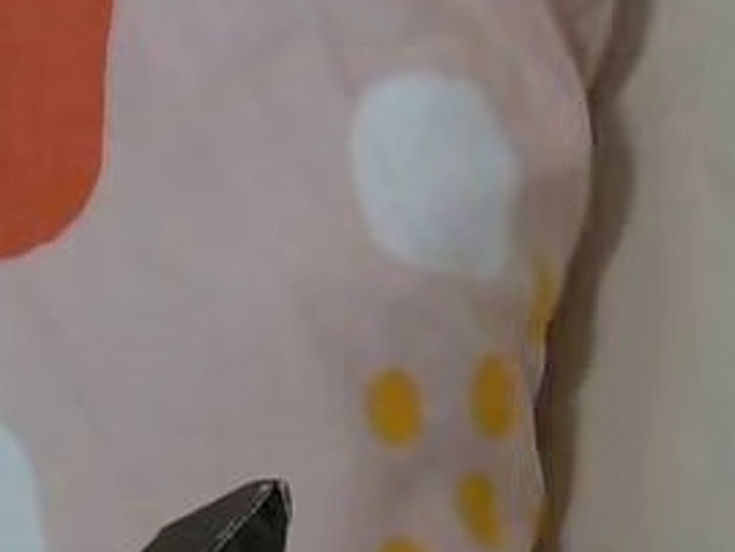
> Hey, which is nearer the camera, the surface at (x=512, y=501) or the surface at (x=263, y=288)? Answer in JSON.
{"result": "surface at (x=263, y=288)"}
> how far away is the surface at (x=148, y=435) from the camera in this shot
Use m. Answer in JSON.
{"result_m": 0.172}
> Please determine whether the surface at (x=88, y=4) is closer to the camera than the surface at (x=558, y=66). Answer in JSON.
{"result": true}
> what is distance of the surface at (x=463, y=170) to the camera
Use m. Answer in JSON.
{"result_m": 0.203}
